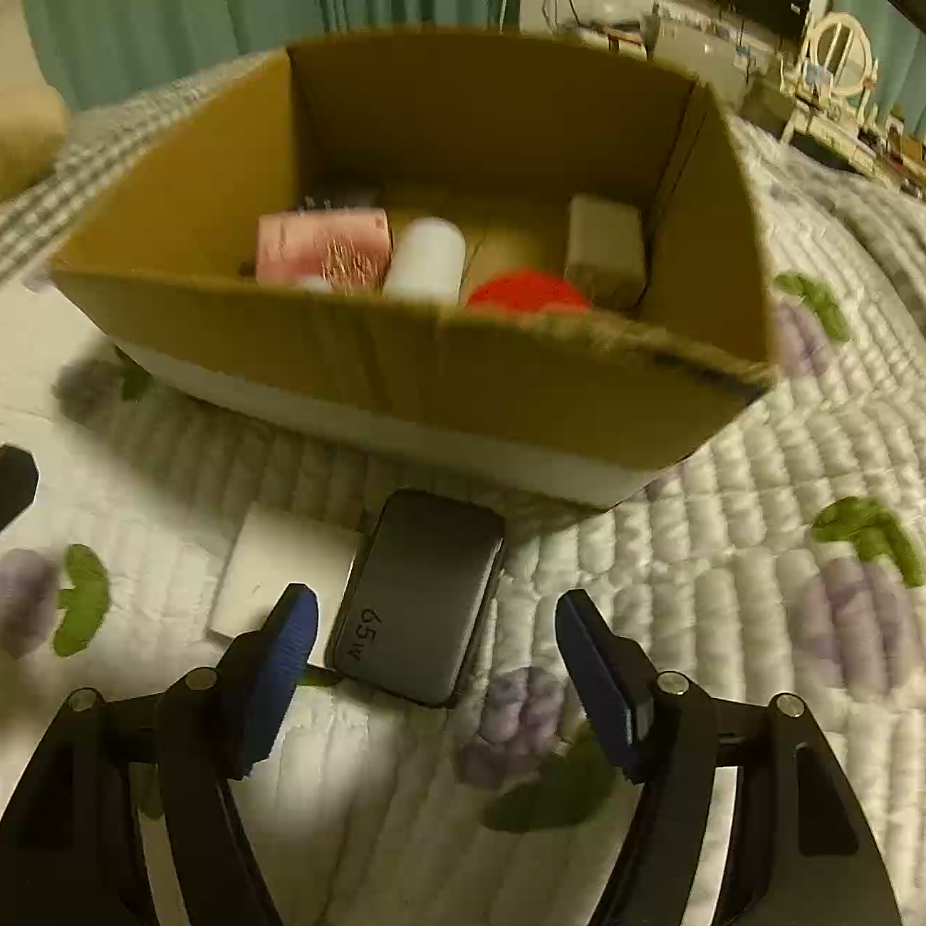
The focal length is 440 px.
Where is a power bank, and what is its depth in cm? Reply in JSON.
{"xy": [416, 596], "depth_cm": 13.5}
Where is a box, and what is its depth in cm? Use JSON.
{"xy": [479, 129], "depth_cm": 18.3}
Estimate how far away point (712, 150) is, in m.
0.103
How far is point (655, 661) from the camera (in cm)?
11.8
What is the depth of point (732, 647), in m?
0.103
